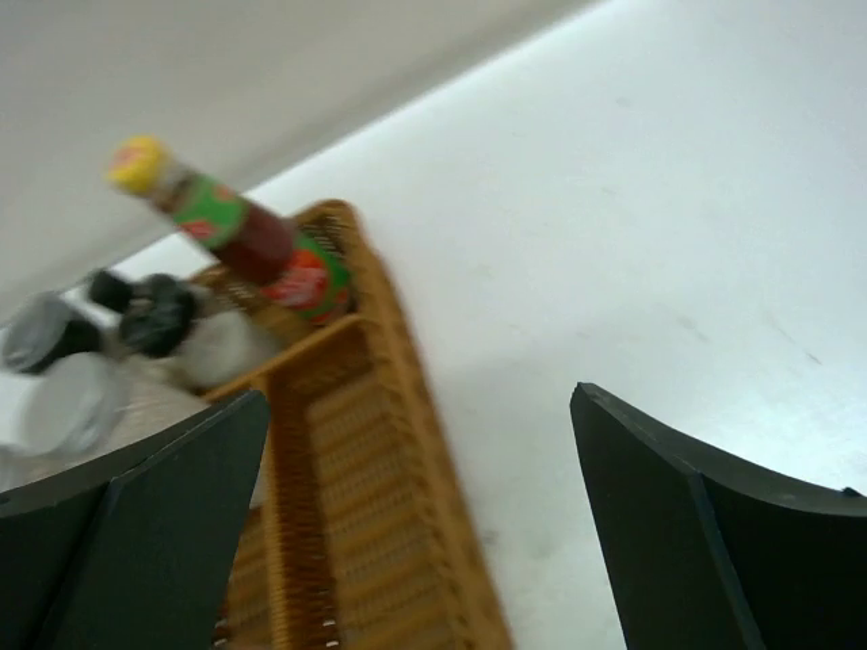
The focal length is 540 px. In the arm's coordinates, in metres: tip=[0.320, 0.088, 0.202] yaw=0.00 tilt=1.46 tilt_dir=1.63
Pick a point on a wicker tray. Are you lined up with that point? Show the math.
Wicker tray: pixel (374, 561)
Where the gripper would land if lowered vertically: (577, 528)
Error right in the picture ≈ -0.119 m
Error up in the picture ≈ -0.009 m
Picture right, in the arm's axes = (cos(yaw), sin(yaw)) = (cos(0.00), sin(0.00)) = (1.000, 0.000)
Picture up, in the arm's axes = (-sin(yaw), cos(yaw)) = (0.000, 1.000)
Move = error right · picture right + error up · picture up = -0.119 · (1.000, 0.000) + (-0.009) · (0.000, 1.000) = (-0.119, -0.009) m
New position = tip + move = (0.320, 0.088) + (-0.119, -0.009) = (0.201, 0.079) m
Length of the move = √((-0.119)² + (-0.009)²) = 0.119 m
Lined up (within 0.02 m)? 0.119 ≥ 0.02, so no
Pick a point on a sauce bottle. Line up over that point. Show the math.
Sauce bottle: pixel (266, 251)
Where the gripper would land if lowered vertically: (577, 528)
Error right in the picture ≈ -0.144 m
Error up in the picture ≈ 0.160 m
Picture right, in the arm's axes = (cos(yaw), sin(yaw)) = (cos(0.00), sin(0.00)) = (1.000, 0.000)
Picture up, in the arm's axes = (-sin(yaw), cos(yaw)) = (0.000, 1.000)
Move = error right · picture right + error up · picture up = -0.144 · (1.000, 0.000) + 0.160 · (0.000, 1.000) = (-0.144, 0.160) m
New position = tip + move = (0.320, 0.088) + (-0.144, 0.160) = (0.176, 0.248) m
Length of the move = √((-0.144)² + 0.160²) = 0.215 m
Lined up before moving (within 0.02 m)? 0.215 ≥ 0.02, so no
